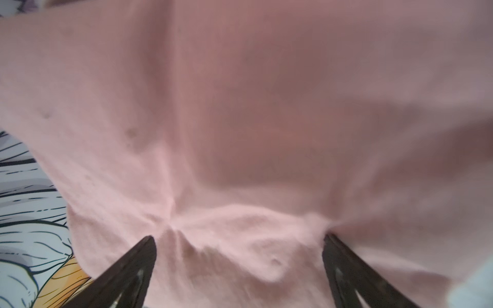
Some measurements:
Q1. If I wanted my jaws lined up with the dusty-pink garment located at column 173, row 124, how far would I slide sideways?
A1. 36 mm left.

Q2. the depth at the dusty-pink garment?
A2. 98 mm.

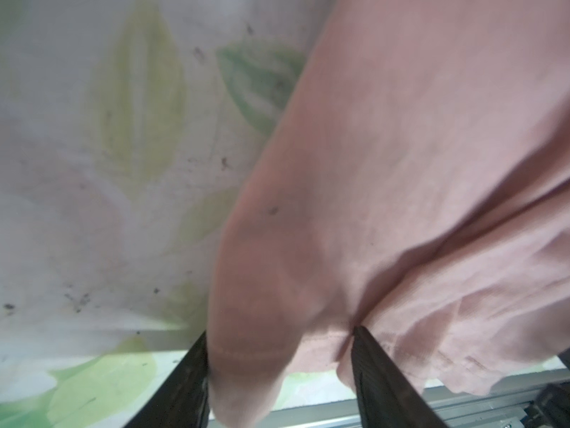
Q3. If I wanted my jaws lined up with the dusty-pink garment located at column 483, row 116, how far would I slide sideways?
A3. 47 mm right.

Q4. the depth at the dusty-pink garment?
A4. 57 mm.

